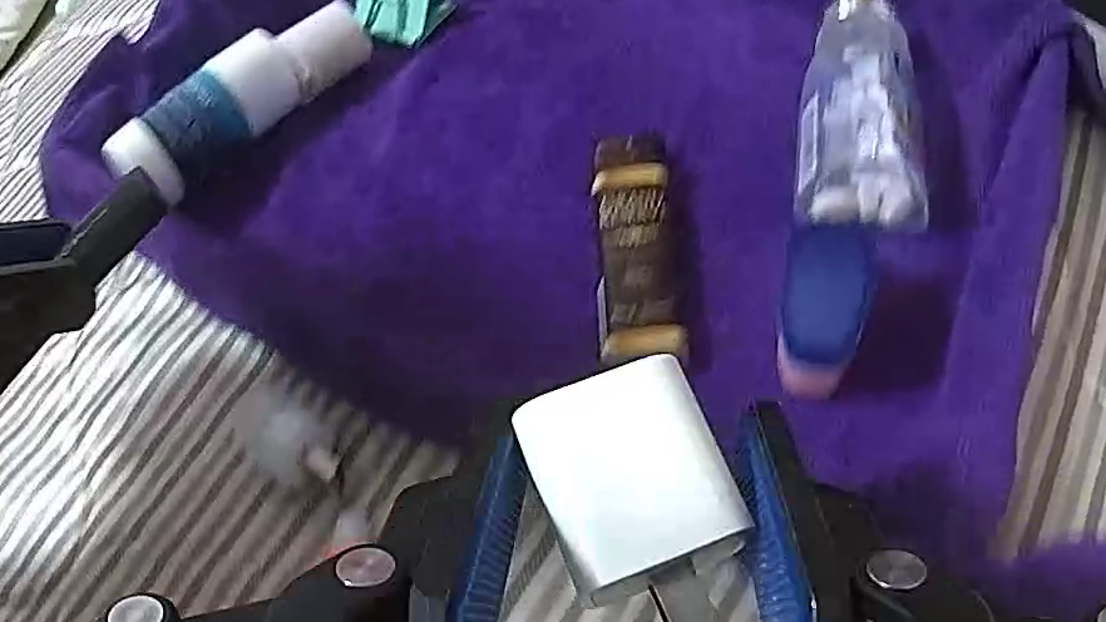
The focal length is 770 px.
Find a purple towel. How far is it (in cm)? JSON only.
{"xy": [403, 236], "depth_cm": 24.0}
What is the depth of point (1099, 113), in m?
0.239
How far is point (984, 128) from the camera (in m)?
0.229
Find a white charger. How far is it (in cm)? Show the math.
Location: (632, 479)
Edges: (564, 556), (737, 487)
Apparent size = √((737 - 564)² + (556 - 487)²) = 186 px
True size ≈ 2.5 cm
Depth = focal length × true size / apparent size = 770 × 2.5 / 186 = 10.3 cm
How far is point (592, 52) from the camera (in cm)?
28.0
